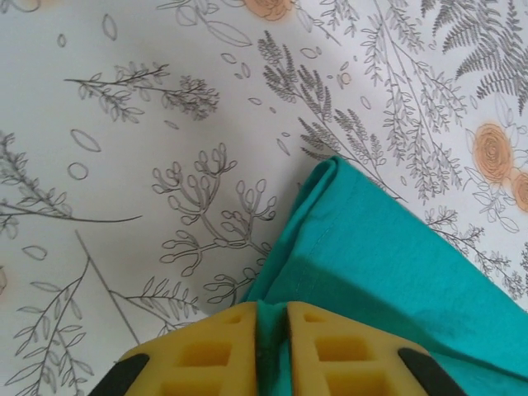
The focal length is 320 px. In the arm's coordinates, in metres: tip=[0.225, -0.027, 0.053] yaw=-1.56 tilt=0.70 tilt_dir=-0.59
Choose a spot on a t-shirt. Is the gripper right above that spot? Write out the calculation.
T-shirt: pixel (388, 264)
Where the gripper would land: (273, 316)
Offset right in the image ~ 0.073 m
Offset up in the image ~ 0.009 m
Image right, in the arm's axes = (cos(yaw), sin(yaw)) = (cos(-1.56), sin(-1.56)) = (0.011, -1.000)
Image up, in the arm's axes = (-sin(yaw), cos(yaw)) = (1.000, 0.011)
Move = offset right * image right + offset up * image up = 0.073 * (0.011, -1.000) + 0.009 * (1.000, 0.011) = (0.010, -0.073) m
Goal = tip + move = (0.225, -0.027) + (0.010, -0.073) = (0.235, -0.100) m
Length of the move = sqrt(0.010**2 + (-0.073)**2) = 0.074 m
Lined up (within 0.02 m)? 0.074 >= 0.02, so no
